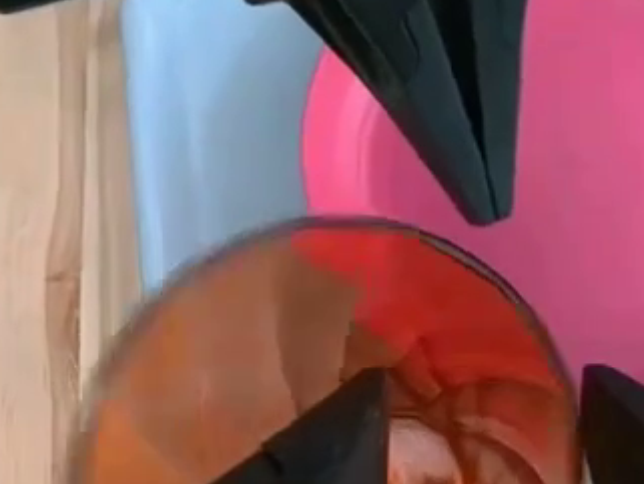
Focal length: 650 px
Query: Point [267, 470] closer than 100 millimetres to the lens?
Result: yes
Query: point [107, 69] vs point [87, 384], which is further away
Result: Point [107, 69].
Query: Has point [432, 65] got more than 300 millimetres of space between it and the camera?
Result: no
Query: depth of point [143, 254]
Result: 296 millimetres.
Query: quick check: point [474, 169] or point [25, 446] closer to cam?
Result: I'd say point [474, 169].
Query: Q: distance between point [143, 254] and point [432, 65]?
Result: approx 192 millimetres
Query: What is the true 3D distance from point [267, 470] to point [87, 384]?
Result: Roughly 243 millimetres.
